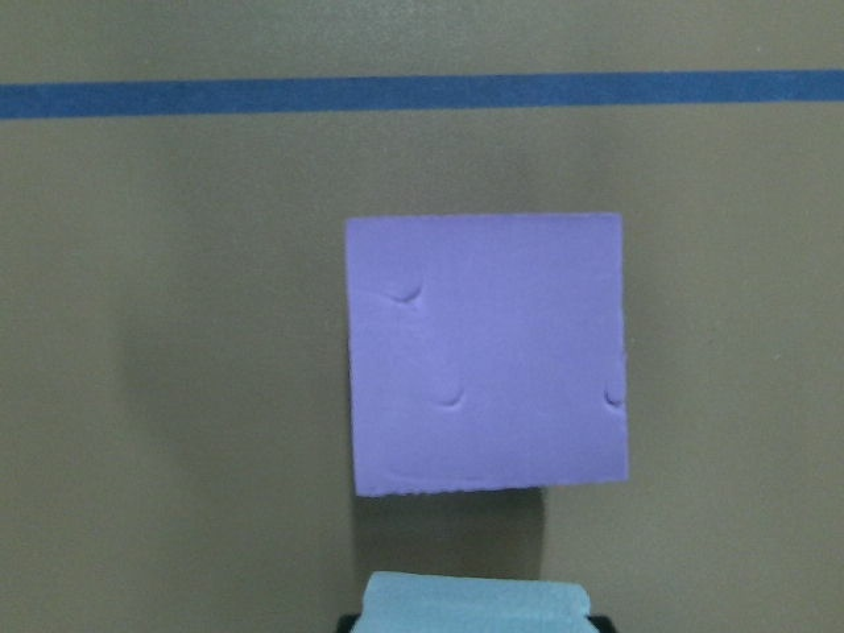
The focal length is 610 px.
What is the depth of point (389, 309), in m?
0.132
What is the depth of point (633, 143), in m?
0.196
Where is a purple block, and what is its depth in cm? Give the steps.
Position in the image: (485, 350)
Edge pixels: (349, 357), (624, 350)
Size in pixels = √((624 - 349)² + (357 - 350)²) = 275 px
True size ≈ 6.1 cm
Distance = focal length · true size / size in pixels = 610 · 6.1 / 275 = 13.5 cm
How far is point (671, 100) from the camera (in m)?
0.196
